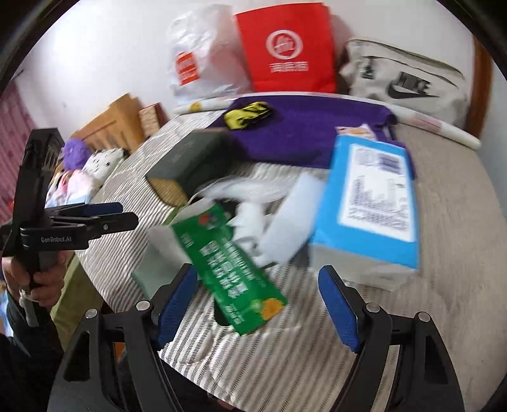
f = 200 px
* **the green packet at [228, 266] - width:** 5.0 centimeters
